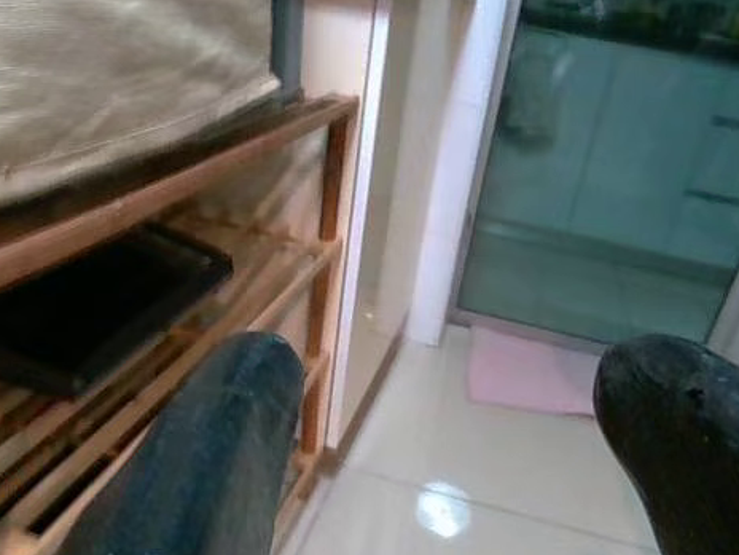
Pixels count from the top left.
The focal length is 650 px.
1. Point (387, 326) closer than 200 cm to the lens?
Yes
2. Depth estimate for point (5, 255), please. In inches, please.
12.4 in
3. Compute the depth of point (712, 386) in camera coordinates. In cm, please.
7.4 cm
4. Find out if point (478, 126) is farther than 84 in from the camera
No
